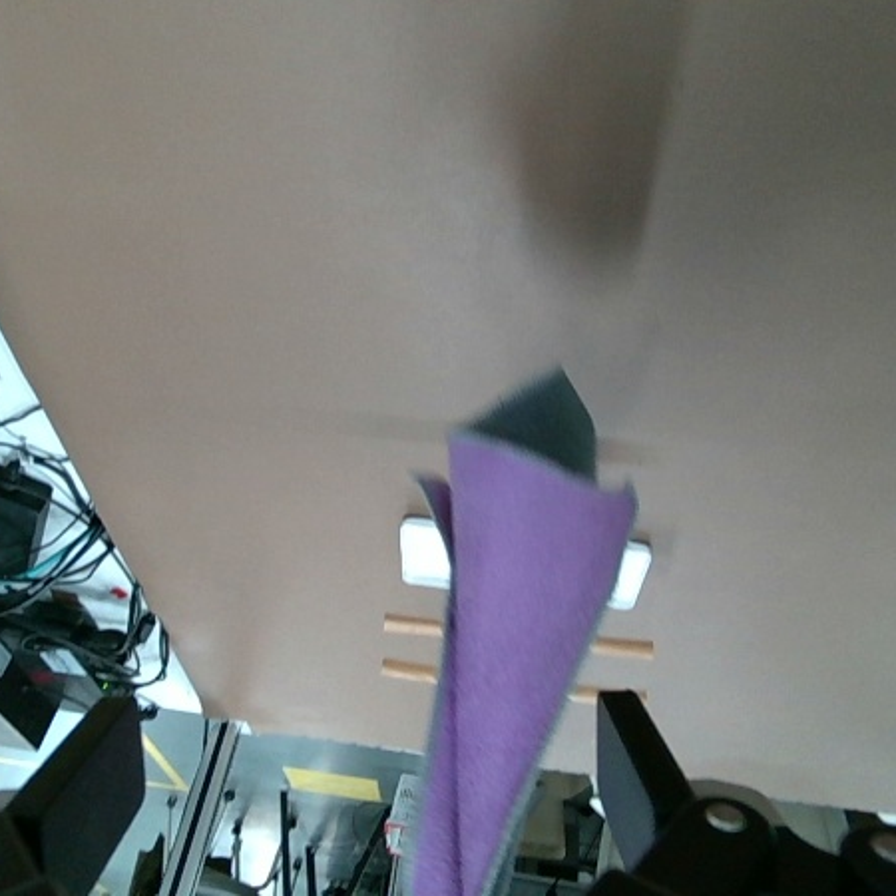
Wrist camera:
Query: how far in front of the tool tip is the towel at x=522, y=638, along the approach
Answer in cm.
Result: 9 centimetres
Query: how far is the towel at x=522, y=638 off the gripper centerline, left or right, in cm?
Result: Right by 4 centimetres
